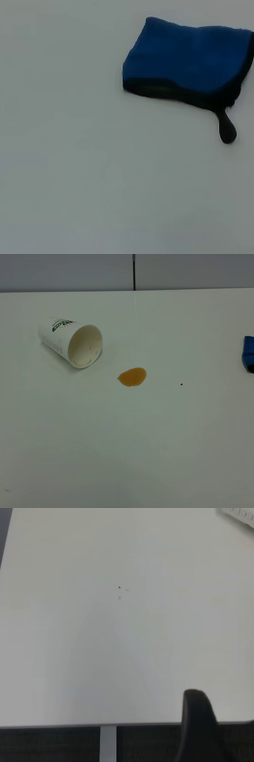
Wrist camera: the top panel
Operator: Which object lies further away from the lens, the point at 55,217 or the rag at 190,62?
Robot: the rag at 190,62
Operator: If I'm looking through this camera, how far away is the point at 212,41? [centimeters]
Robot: about 62.4 centimeters
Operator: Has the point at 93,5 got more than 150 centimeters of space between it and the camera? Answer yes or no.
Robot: no
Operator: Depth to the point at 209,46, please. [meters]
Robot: about 0.621 meters
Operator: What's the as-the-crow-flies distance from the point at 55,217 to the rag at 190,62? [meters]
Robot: about 0.215 meters
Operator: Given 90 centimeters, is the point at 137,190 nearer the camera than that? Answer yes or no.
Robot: yes
